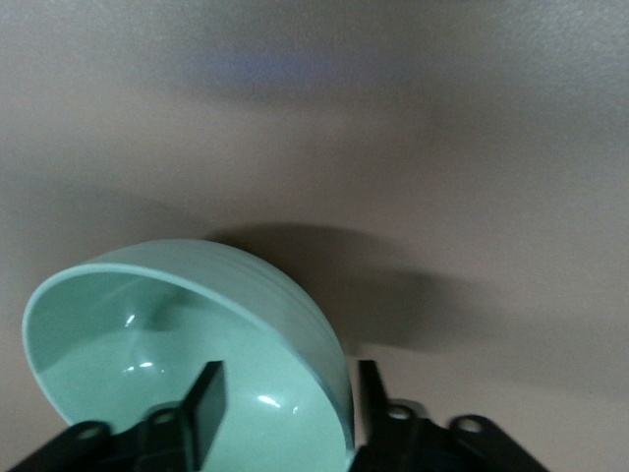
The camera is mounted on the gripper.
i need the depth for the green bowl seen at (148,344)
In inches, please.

7.7 in.

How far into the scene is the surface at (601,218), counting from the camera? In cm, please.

12.2 cm.

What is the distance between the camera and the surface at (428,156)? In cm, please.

12.9 cm.

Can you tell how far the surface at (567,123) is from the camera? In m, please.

0.112 m.

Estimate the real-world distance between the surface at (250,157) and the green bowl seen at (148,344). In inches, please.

4.6 in.

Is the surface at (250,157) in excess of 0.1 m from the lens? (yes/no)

Yes.

